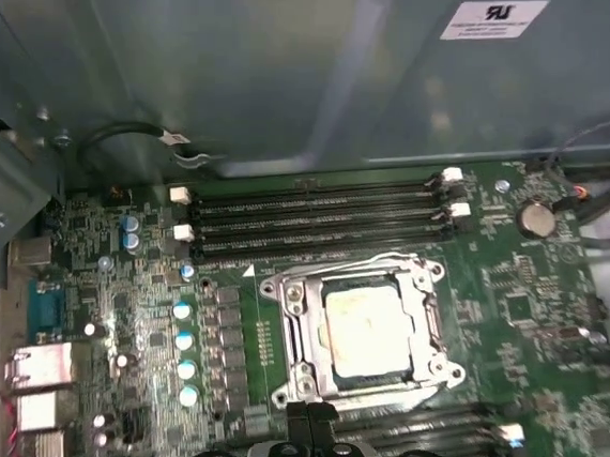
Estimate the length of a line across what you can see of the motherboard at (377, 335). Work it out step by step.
Real size ≈ 30.3 cm
Opposite edges: (28, 335), (605, 335)
Size in pixels = 605 − 28 = 577 px
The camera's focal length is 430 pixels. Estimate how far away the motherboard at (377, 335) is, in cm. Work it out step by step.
Distance from the camera = focal length × real size ÷ size in pixels = 430 × 30.3 ÷ 577 = 22.6 cm
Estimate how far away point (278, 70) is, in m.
0.157
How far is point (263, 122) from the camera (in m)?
0.191
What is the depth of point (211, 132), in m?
0.195
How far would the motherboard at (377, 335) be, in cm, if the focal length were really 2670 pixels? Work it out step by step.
Distance from the camera = focal length × real size ÷ size in pixels = 2670 × 30.3 ÷ 577 = 140.2 cm
